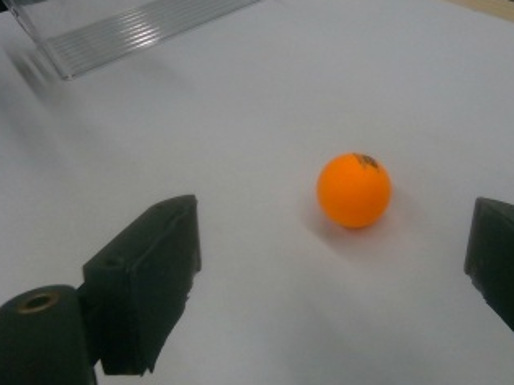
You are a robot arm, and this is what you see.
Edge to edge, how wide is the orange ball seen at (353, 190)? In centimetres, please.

It's about 3.8 cm across.

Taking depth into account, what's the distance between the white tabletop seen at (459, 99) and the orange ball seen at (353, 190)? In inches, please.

It comes to 6.1 in.

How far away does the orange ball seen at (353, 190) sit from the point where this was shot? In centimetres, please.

It's 17.6 cm away.

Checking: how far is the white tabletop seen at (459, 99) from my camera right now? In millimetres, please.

Its depth is about 272 mm.

